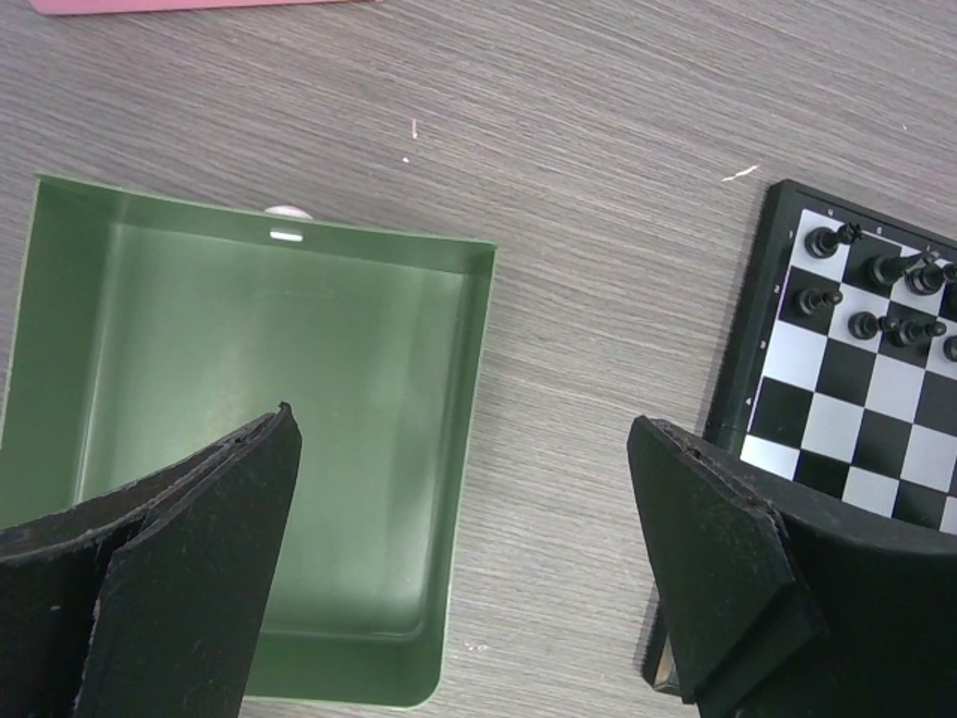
- How far should the end effector advance along its axis to be level with the green tray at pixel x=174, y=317?
- 5 inches
- How far away along the pointing direction is the black pawn at pixel x=823, y=243 from the gripper fingertips?
- 7 inches
- Relative to the gripper, is the green tray on the left?
- yes
- In the photo, does the black pawn at pixel x=823, y=243 appear to the left of the hand?
- no
